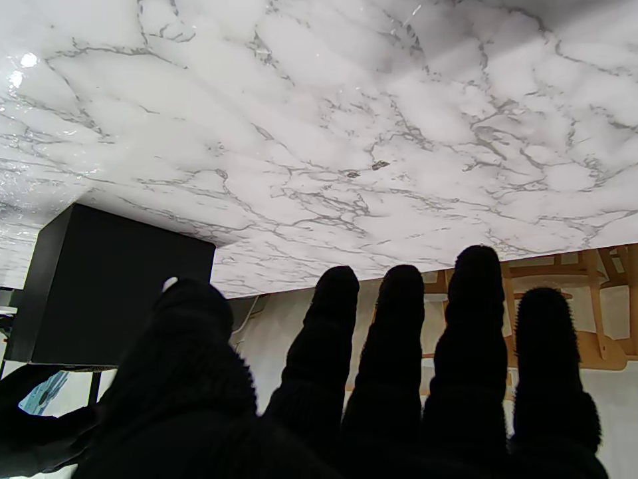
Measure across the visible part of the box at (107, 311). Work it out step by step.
Actual size ~ 14.7 cm
Edges: (91, 367), (134, 221)
Size in the image = sqrt((134 - 91)**2 + (367 - 221)**2) = 152 px
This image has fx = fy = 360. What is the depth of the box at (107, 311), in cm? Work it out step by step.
Depth = focal length * actual size / size in the image = 360 * 14.7 / 152 = 34.8 cm
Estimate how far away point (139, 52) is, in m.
0.17
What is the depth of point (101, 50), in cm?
16.9
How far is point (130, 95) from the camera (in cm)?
19.8
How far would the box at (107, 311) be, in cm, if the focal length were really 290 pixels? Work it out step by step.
Depth = focal length * actual size / size in the image = 290 * 14.7 / 152 = 28.0 cm
